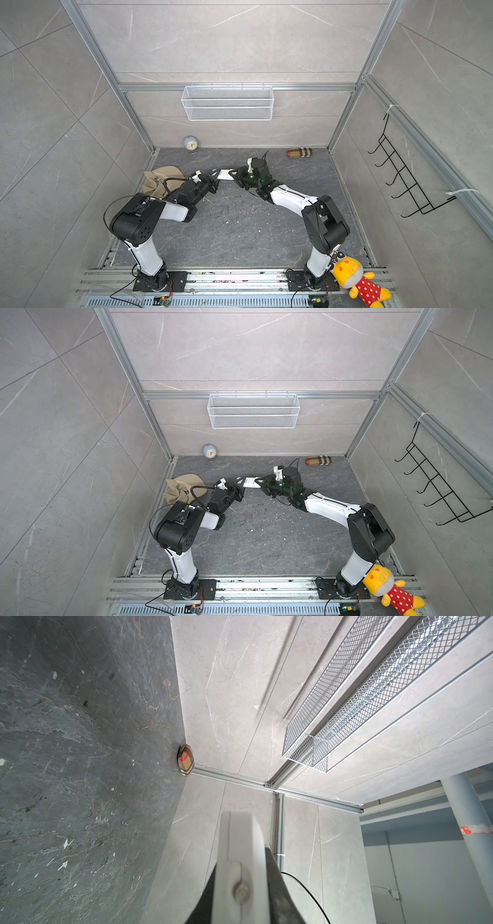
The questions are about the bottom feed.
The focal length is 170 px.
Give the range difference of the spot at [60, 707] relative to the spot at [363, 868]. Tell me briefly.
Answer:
Around -69.7cm, I think.
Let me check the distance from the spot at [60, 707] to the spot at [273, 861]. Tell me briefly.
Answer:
About 20.3cm apart.
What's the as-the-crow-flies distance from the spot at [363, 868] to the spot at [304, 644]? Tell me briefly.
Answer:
Straight line: 98.1cm.
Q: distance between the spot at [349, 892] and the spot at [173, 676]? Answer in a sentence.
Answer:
My estimate is 103.6cm.
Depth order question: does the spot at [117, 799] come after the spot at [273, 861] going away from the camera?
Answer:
Yes
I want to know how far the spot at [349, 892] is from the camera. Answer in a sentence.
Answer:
I'd say 77.7cm.
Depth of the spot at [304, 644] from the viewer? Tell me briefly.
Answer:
33.3cm, roughly.
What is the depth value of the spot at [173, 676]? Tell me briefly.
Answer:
Maybe 36.9cm.
